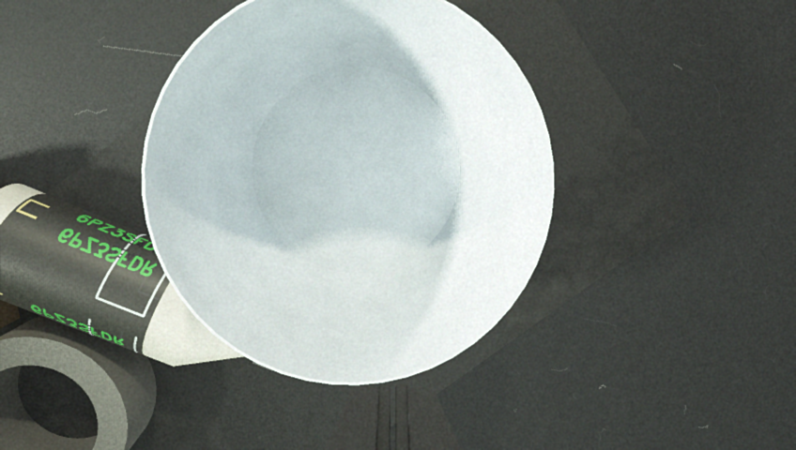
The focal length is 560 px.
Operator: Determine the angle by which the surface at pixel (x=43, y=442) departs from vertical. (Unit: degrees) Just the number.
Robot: 0
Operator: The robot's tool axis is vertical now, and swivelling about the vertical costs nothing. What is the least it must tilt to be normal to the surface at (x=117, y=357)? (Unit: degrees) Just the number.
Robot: 90
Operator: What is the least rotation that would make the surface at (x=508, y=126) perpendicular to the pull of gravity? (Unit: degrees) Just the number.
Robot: 83
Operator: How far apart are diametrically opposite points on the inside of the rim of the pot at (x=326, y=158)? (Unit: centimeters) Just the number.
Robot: 18
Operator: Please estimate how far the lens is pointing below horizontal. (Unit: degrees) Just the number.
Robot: 80
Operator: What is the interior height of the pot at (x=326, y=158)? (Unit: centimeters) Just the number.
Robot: 12
